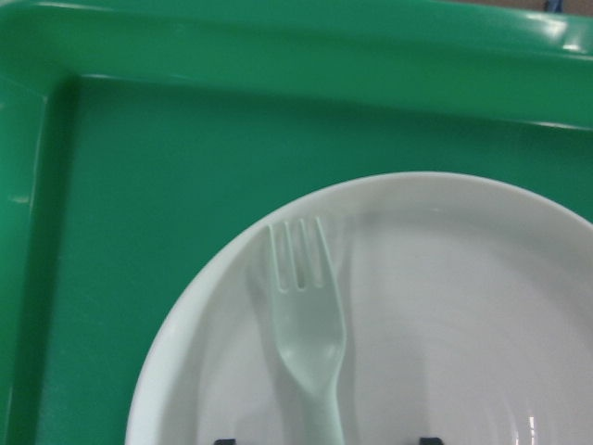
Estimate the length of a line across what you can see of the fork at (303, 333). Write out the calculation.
Actual size ≈ 2.5 cm
Opposite edges: (274, 338), (345, 328)
Size in the image = √((345 - 274)² + (338 - 328)²) = 72 px
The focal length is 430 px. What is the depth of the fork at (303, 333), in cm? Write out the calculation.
Depth = focal length × actual size / size in the image = 430 × 2.5 / 72 = 14.9 cm
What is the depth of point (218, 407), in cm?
15.1
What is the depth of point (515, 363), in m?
0.149
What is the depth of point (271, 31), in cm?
12.7
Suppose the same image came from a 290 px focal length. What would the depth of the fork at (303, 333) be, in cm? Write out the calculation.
Depth = focal length × actual size / size in the image = 290 × 2.5 / 72 = 10.1 cm
